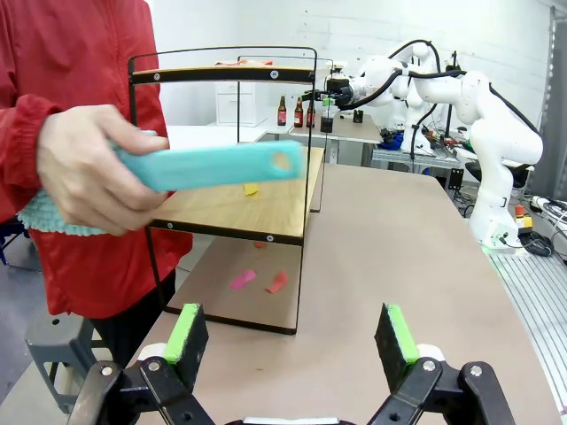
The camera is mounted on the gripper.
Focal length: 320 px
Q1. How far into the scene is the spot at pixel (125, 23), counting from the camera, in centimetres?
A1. 45.0

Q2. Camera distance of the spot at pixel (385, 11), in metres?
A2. 2.592

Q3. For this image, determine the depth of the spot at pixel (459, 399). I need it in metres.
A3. 0.084

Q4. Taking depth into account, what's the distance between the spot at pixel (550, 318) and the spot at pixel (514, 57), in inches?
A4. 130.1

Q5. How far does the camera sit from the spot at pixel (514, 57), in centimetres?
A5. 254.6

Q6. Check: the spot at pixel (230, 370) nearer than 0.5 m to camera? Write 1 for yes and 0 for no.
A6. 1

